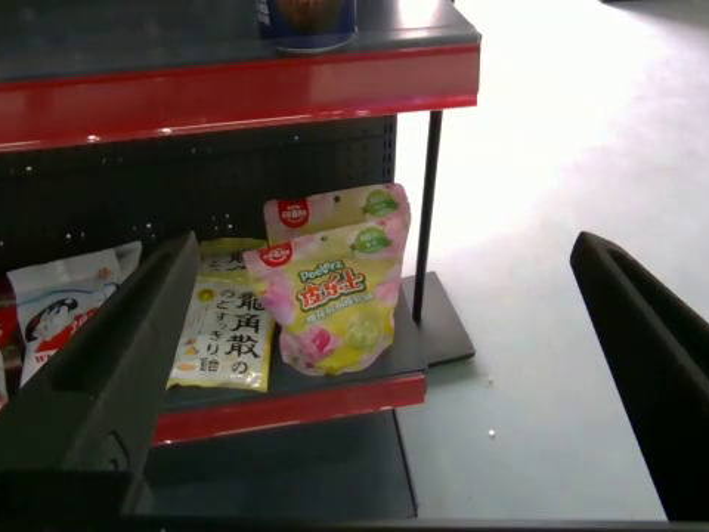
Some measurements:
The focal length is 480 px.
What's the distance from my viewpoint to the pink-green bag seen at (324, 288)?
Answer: Seen from the camera, the pink-green bag seen at (324, 288) lies at a depth of 22 in.
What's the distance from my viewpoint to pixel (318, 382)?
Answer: Seen from the camera, pixel (318, 382) lies at a depth of 25 in.
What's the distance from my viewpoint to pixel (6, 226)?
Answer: Seen from the camera, pixel (6, 226) lies at a depth of 29 in.
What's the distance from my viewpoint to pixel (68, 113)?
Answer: Seen from the camera, pixel (68, 113) lies at a depth of 12 in.
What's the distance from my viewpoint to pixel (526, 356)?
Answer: Seen from the camera, pixel (526, 356) lies at a depth of 52 in.
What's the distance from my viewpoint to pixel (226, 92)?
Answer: Seen from the camera, pixel (226, 92) lies at a depth of 12 in.
